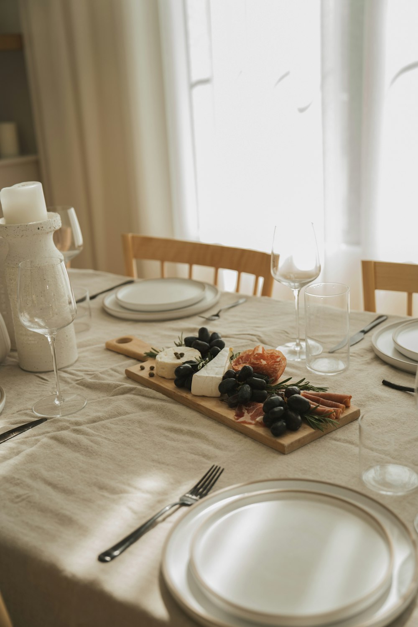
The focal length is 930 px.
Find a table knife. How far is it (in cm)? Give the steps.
Pixel: (360, 333)
Endpoints: (328, 352), (386, 316)
Apparent size = √((386 − 328)² + (352 − 316)²) = 68 px
Real size ≈ 12.4 cm
Distance = focal length × real size / apparent size = 930 × 12.4 / 68 = 169.6 cm
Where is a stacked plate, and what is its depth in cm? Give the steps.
Pixel: (160, 299)
Endpoints: (103, 304), (219, 294)
Apparent size = √((219 − 103)² + (304 − 294)²) = 116 px
Real size ≈ 24.3 cm
Distance = focal length × real size / apparent size = 930 × 24.3 / 116 = 194.8 cm
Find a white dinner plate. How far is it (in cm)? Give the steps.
Pixel: (166, 314)
Endpoints: (107, 312), (217, 301)
Apparent size = √((217 − 107)² + (312 − 301)²) = 111 px
Real size ≈ 22.5 cm
Distance = focal length × real size / apparent size = 930 × 22.5 / 111 = 188.5 cm
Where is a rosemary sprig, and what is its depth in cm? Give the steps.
Pixel: (297, 384)
Endpoints: (267, 386), (327, 387)
Apparent size = √((327 − 267)² + (387 − 386)²) = 60 px
Real size ≈ 9.4 cm
Distance = focal length × real size / apparent size = 930 × 9.4 / 60 = 145.7 cm
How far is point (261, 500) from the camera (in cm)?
119.3
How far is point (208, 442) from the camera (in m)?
1.358
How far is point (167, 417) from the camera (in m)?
1.437
